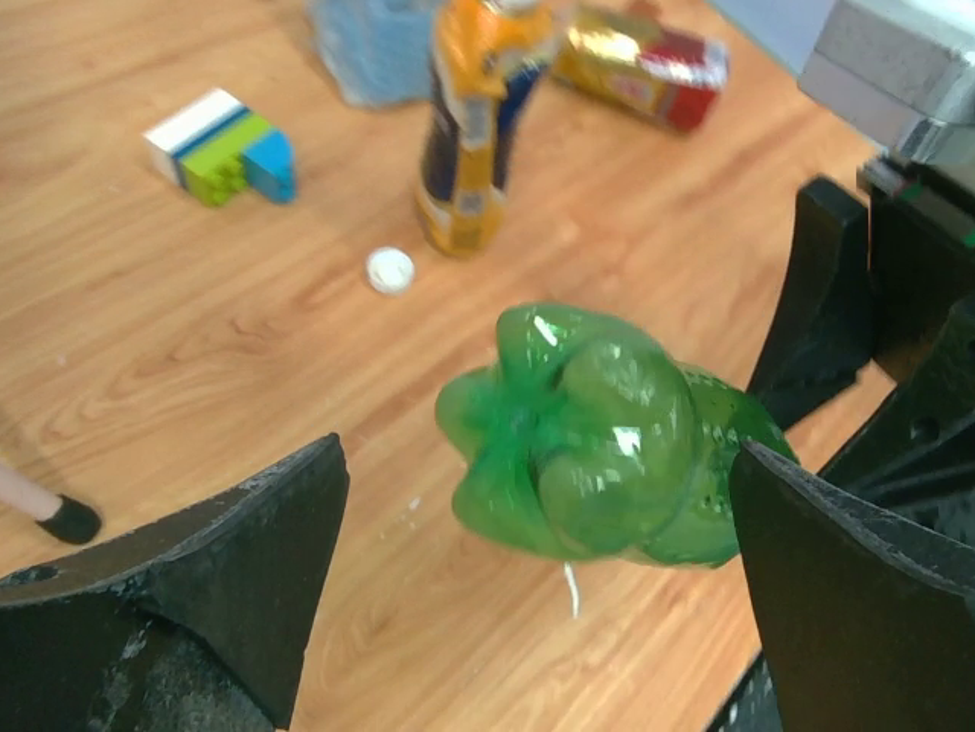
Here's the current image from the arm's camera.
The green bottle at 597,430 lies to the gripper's right.
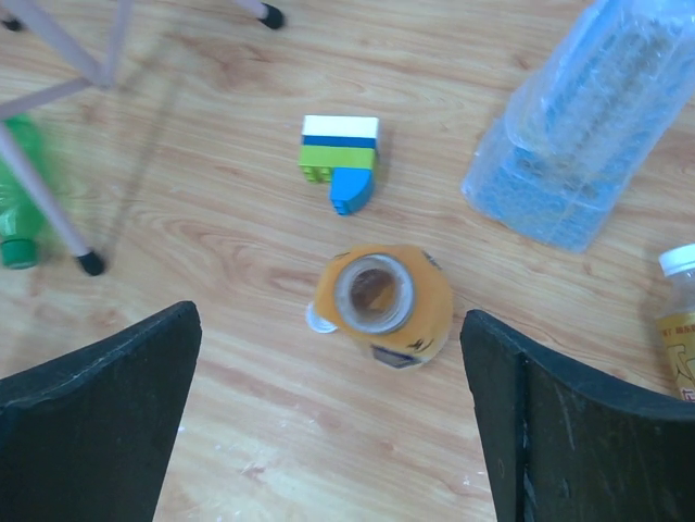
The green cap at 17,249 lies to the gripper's left.
